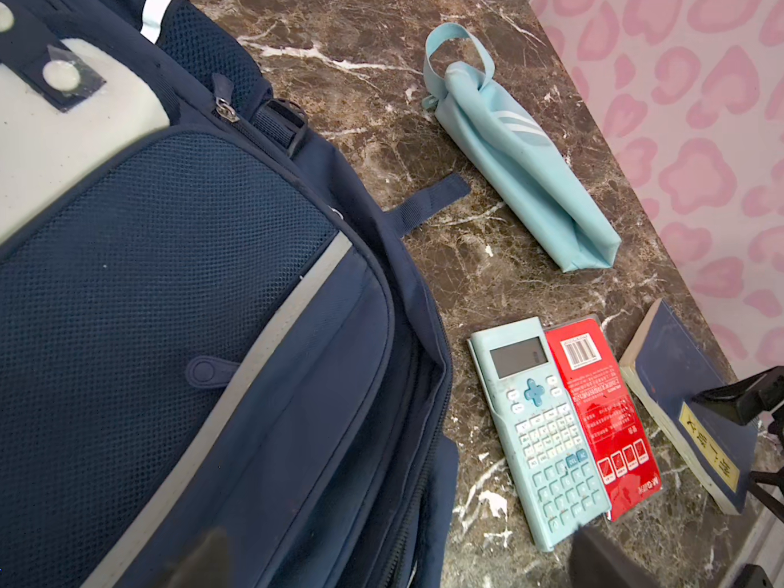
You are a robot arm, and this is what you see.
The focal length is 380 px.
Would the glossy red pack seen at [604, 414] have a smaller row number than the light blue pouch seen at [521, 159] in an image array where row 0 is the top? -> no
Moving the pale blue calculator seen at [538, 426] away from the photo's centre by pulling: which side is the puller on, left or right? -> right
Would a small rightward step of the gripper, as seen by the wrist camera, shrink its side-to-side gap to the light blue pouch seen at [521, 159]? -> yes
